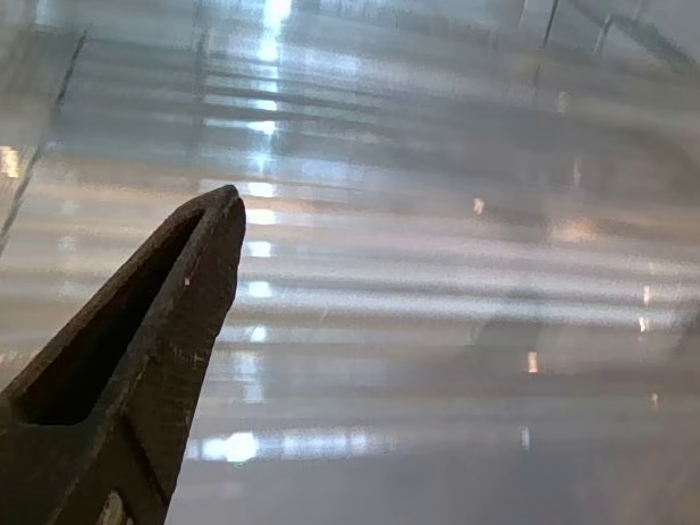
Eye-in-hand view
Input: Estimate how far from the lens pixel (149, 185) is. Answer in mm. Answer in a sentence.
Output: Pixel (149, 185) is at a depth of 336 mm.
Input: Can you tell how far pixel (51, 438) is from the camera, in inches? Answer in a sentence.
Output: The camera sees pixel (51, 438) at a depth of 3.1 in.
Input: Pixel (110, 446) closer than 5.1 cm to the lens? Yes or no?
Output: No.
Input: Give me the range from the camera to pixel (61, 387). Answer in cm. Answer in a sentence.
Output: Measured from the camera, pixel (61, 387) is 8.6 cm away.
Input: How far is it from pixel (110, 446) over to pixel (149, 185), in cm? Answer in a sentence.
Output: The distance from pixel (110, 446) to pixel (149, 185) is 27.1 cm.
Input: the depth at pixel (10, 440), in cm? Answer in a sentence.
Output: Seen from the camera, pixel (10, 440) lies at a depth of 7.8 cm.
